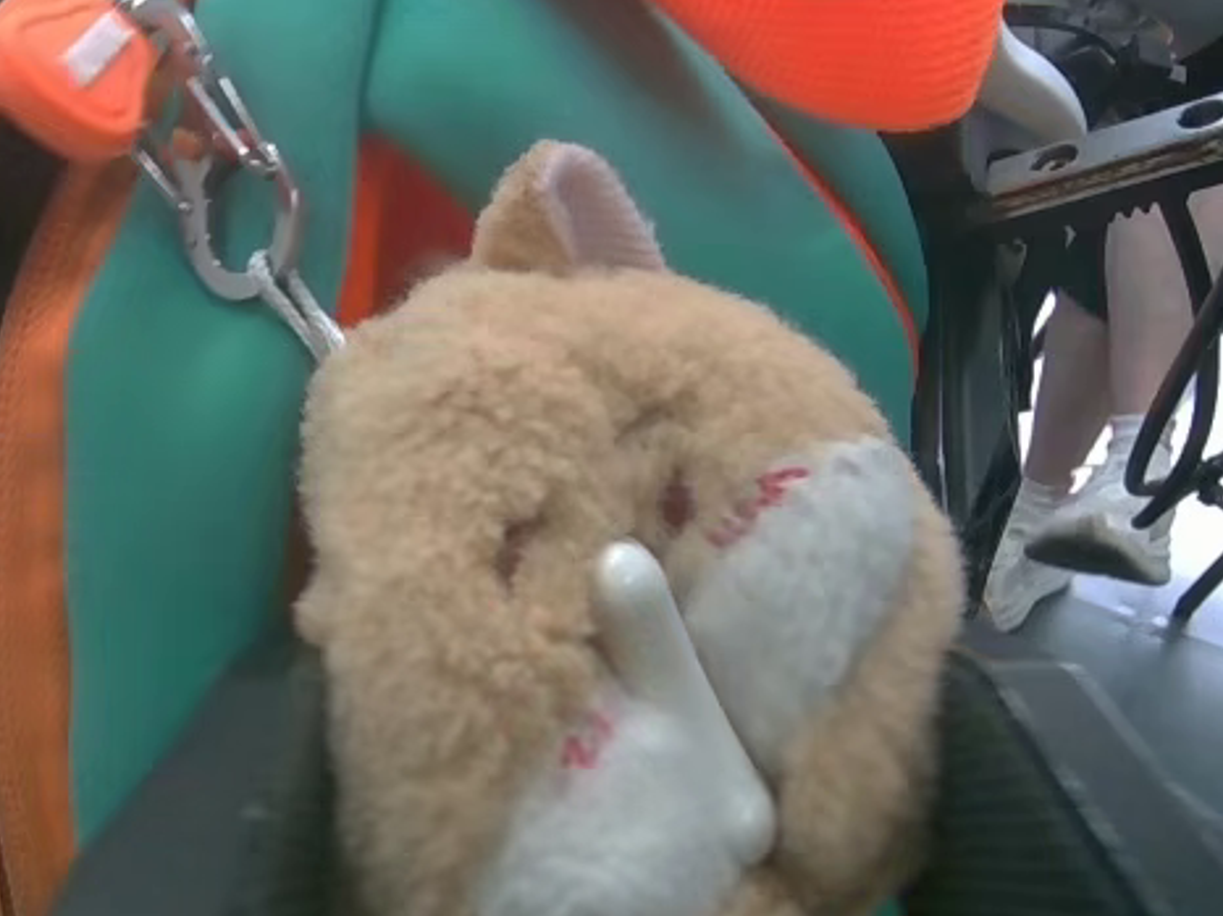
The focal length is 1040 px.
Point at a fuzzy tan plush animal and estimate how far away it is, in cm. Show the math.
Position in the image: (631, 604)
Endpoints: (324, 652), (938, 676)
Apparent size = √((938 − 324)² + (676 − 652)²) = 614 px
Real size ≈ 4.6 cm
Distance from the camera = focal length × real size ÷ apparent size = 1040 × 4.6 ÷ 614 = 7.8 cm
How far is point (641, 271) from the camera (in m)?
0.092
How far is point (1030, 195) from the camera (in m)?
0.165
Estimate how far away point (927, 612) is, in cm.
7.9
